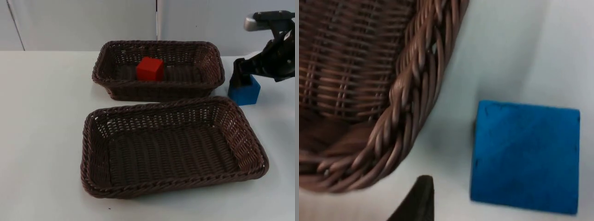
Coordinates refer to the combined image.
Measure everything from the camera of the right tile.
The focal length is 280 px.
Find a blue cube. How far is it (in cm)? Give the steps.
Location: (525, 156)
Edge pixels: (473, 152), (579, 162)
Apparent size = sqrt((579 - 473)**2 + (162 - 152)**2) = 106 px
Physical size ~ 4.9 cm
Distance from the camera = focal length * physical size / apparent size = 280 * 4.9 / 106 = 12.9 cm
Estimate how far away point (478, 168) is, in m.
0.134
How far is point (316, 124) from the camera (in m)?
0.165
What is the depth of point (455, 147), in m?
0.186
